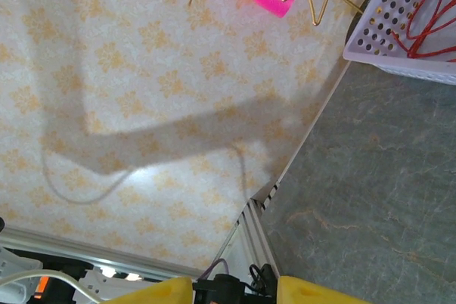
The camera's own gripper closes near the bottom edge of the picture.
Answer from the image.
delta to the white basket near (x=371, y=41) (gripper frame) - Right: 19 cm, up: 7 cm, forward: 39 cm.
